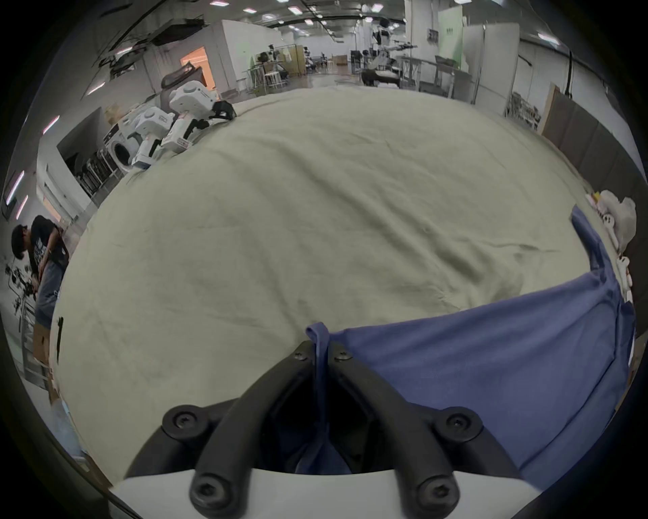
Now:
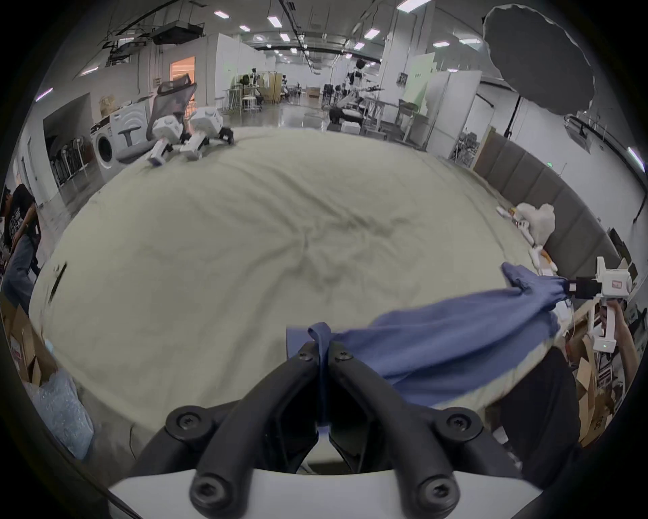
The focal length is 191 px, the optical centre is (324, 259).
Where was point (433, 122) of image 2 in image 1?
[477, 79]
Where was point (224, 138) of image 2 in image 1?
[221, 115]
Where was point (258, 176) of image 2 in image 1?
[249, 161]
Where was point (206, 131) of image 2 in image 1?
[192, 112]
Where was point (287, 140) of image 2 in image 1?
[308, 100]
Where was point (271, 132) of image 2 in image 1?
[287, 96]
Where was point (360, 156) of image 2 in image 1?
[423, 112]
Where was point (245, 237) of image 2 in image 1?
[196, 343]
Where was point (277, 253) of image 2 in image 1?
hidden
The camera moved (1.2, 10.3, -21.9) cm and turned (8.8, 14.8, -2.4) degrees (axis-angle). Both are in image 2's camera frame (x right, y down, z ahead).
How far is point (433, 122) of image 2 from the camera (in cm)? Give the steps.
In image 1: (477, 79)
Lens distortion: too large to triangulate
Depth by eye ~ 248.4 cm
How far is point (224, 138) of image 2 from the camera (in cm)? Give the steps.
In image 1: (221, 115)
Lens distortion: too large to triangulate
Depth by eye ~ 59.1 cm
